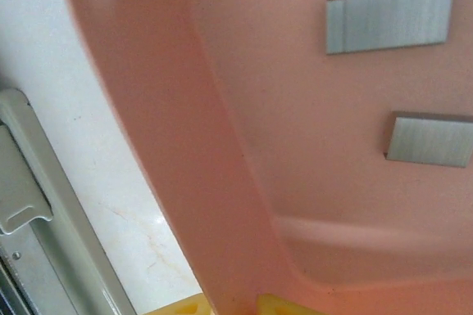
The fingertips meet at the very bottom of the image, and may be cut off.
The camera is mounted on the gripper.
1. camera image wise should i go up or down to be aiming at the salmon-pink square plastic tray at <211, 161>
up
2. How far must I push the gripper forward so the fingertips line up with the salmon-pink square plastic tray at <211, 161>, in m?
0.013 meters
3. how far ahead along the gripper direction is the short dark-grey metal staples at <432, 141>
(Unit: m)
0.015 meters
